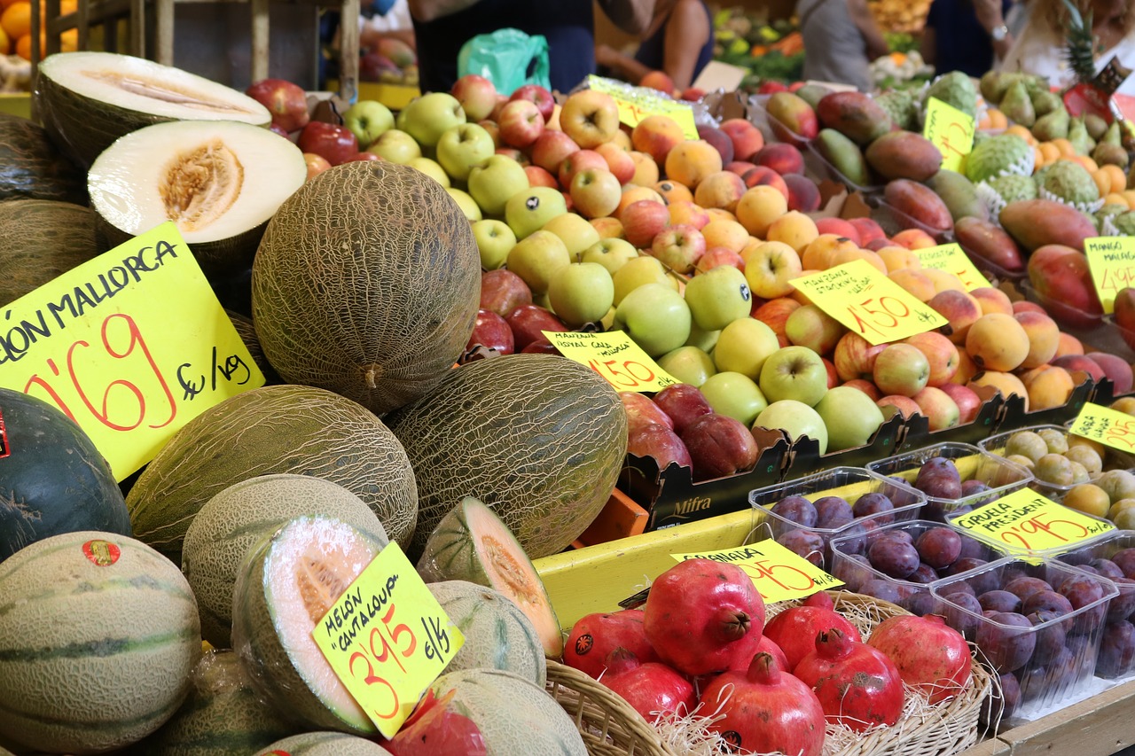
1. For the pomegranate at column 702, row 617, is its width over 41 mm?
yes
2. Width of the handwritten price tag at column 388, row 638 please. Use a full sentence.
The estimated width of the handwritten price tag at column 388, row 638 is 89 mm.
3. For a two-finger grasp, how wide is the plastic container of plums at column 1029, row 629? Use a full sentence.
Width-wise, the plastic container of plums at column 1029, row 629 comes in at 111 mm.
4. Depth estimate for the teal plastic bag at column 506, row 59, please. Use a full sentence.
From the lens, the teal plastic bag at column 506, row 59 is about 2222 mm away.
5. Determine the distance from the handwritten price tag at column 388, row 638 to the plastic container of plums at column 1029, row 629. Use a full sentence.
From the handwritten price tag at column 388, row 638 to the plastic container of plums at column 1029, row 629 it is 572 mm.
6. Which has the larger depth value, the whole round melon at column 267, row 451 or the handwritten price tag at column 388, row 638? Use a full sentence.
From the camera's viewpoint, the farther of the whole round melon at column 267, row 451 and the handwritten price tag at column 388, row 638 is the whole round melon.
